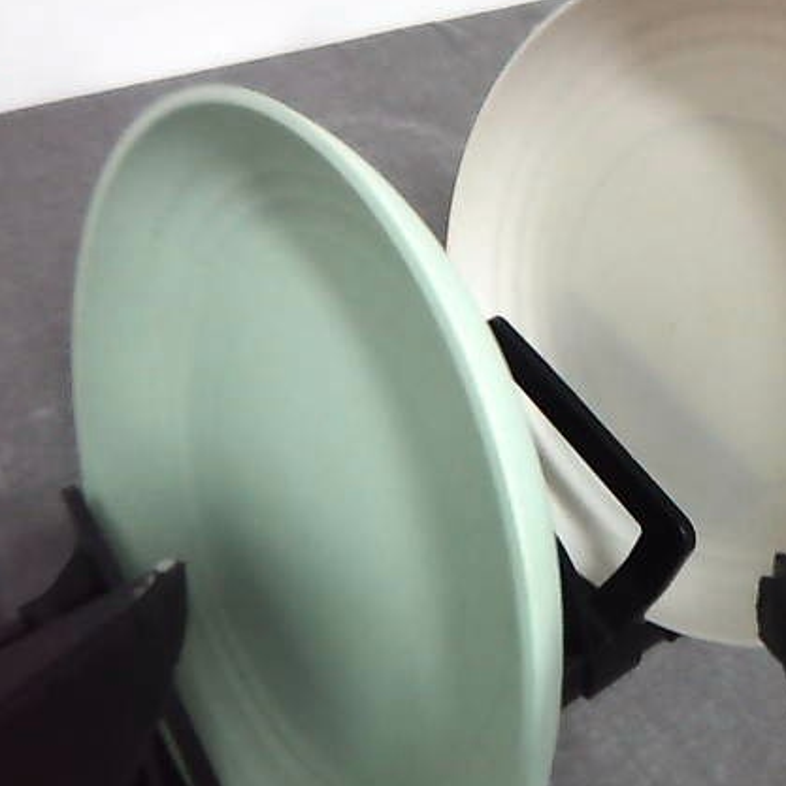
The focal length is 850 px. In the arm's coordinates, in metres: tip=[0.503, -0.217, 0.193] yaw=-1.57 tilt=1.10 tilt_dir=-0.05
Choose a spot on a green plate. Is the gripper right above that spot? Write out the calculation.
Green plate: pixel (304, 430)
Going straight down, the gripper lands at: (450, 745)
Offset right in the picture ~ -0.041 m
Offset up in the picture ~ 0.079 m
Picture right, in the arm's axes = (cos(yaw), sin(yaw)) = (cos(-1.57), sin(-1.57)) = (0.001, -1.000)
Picture up, in the arm's axes = (-sin(yaw), cos(yaw)) = (1.000, 0.001)
Move = offset right * picture right + offset up * picture up = -0.041 * (0.001, -1.000) + 0.079 * (1.000, 0.001) = (0.079, 0.041) m
New position = tip + move = (0.503, -0.217) + (0.079, 0.041) = (0.582, -0.176) m
Distance to move = sqrt(0.079**2 + 0.041**2) = 0.089 m
Lined up (within 0.02 m)? 0.089 >= 0.02, so no
